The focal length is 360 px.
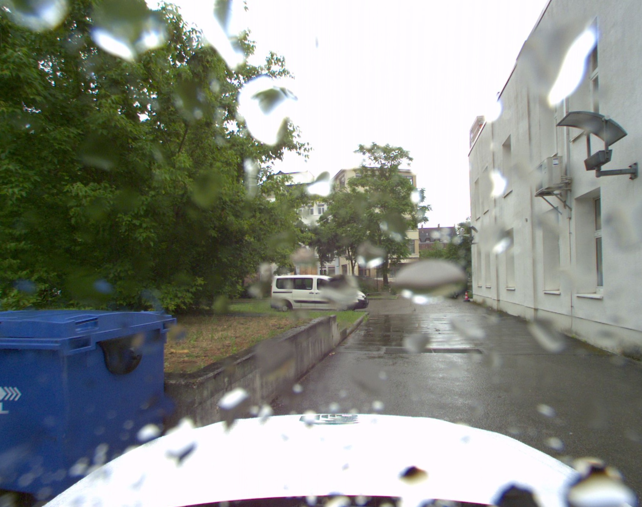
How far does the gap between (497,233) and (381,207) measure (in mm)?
17767

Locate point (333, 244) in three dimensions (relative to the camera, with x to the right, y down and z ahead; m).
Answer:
(1.28, -0.85, 35.35)

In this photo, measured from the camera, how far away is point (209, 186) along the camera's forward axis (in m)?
5.91

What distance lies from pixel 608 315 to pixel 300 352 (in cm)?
630

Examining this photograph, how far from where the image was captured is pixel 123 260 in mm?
6809

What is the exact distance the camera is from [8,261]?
5336mm

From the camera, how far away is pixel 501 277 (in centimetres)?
1489

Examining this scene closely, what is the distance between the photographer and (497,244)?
607 inches

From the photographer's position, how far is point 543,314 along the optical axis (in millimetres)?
10457

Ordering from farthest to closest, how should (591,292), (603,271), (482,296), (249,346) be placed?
(482,296) → (591,292) → (603,271) → (249,346)

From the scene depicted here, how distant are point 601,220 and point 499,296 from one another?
8.52 meters

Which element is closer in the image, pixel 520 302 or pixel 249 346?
pixel 249 346

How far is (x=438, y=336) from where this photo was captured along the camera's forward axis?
9.53 meters

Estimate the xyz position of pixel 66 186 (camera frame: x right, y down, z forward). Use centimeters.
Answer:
(-407, -104, 584)

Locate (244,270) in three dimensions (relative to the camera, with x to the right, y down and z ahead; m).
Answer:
(-1.97, 0.44, 9.25)

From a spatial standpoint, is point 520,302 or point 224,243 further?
point 520,302

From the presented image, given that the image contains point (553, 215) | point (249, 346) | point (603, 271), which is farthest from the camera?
point (553, 215)

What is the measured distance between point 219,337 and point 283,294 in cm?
1282

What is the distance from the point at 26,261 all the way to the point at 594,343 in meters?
11.2

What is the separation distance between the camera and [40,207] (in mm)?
6584

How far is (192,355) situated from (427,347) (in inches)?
227

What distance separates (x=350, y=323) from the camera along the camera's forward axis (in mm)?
11982
